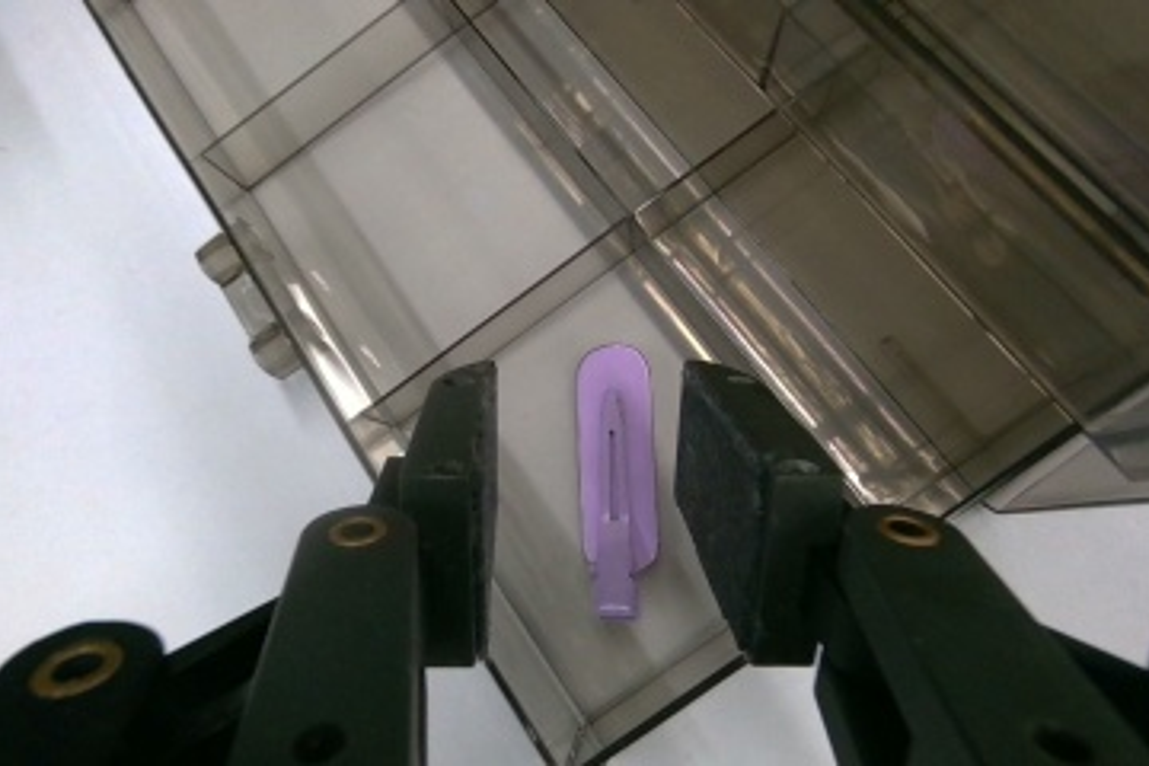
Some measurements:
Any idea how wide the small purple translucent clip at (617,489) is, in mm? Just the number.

14

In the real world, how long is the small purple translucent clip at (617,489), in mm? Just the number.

52

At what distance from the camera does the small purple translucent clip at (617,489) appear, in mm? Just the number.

135

